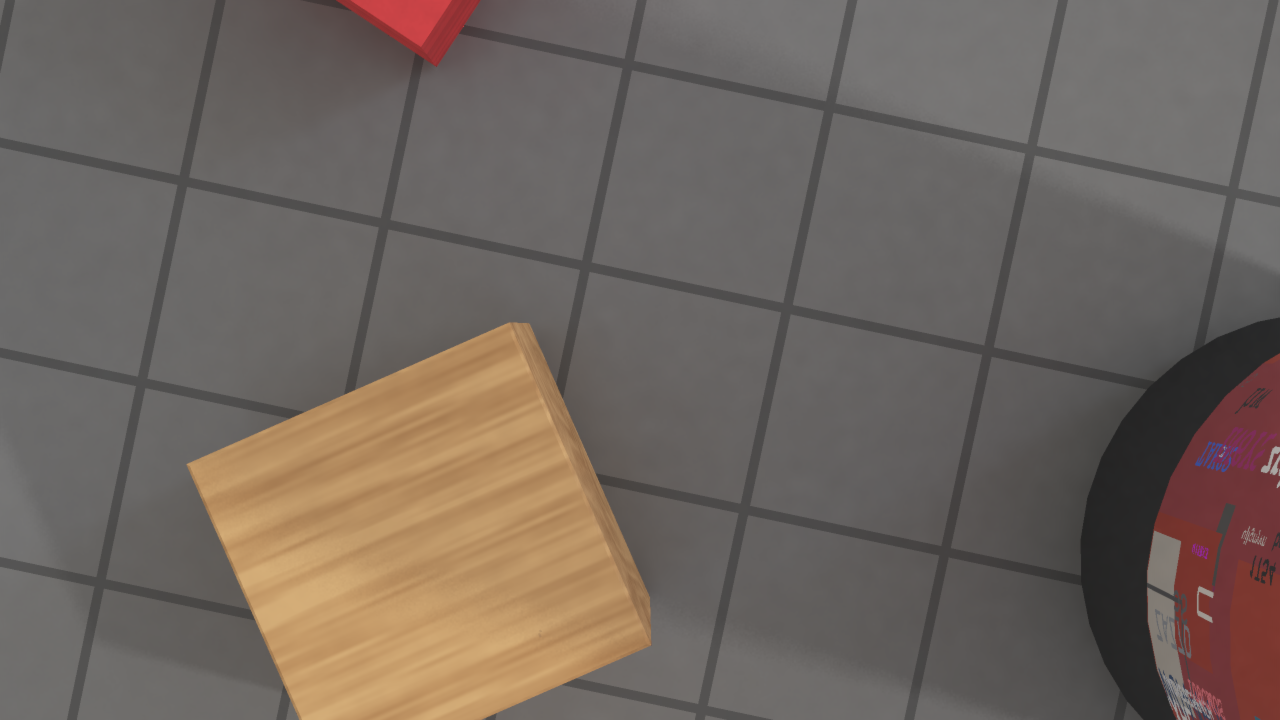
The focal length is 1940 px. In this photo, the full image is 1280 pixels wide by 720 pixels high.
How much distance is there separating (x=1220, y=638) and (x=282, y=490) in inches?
4.70

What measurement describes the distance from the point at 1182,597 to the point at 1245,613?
0.03 metres

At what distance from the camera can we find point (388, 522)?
10.06 inches

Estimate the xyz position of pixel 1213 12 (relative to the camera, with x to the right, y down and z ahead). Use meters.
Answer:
(0.089, -0.054, 0.301)

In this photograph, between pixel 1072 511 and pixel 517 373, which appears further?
pixel 1072 511

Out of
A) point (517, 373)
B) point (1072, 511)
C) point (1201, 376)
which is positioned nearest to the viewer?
point (517, 373)

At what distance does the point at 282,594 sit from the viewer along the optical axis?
25.6 centimetres

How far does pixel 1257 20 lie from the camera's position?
0.30 m

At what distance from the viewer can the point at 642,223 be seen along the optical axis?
30.1 centimetres

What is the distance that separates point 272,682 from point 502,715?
3.6cm

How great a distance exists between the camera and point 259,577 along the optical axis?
0.26 m

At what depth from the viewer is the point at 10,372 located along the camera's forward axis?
30.2 cm

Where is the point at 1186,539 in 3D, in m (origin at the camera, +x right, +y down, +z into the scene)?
(0.069, 0.023, 0.246)

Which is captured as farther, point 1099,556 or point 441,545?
point 1099,556

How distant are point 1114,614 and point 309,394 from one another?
0.13m

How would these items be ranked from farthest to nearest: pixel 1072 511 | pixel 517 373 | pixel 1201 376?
pixel 1072 511, pixel 1201 376, pixel 517 373

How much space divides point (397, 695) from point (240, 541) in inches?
1.14

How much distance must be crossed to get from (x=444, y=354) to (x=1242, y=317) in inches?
5.04

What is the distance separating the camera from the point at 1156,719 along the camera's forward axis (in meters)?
0.28

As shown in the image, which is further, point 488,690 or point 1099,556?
point 1099,556

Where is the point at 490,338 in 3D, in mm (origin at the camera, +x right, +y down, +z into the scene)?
(-20, -3, 255)

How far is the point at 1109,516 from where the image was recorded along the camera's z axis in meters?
0.29

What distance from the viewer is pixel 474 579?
25.6cm
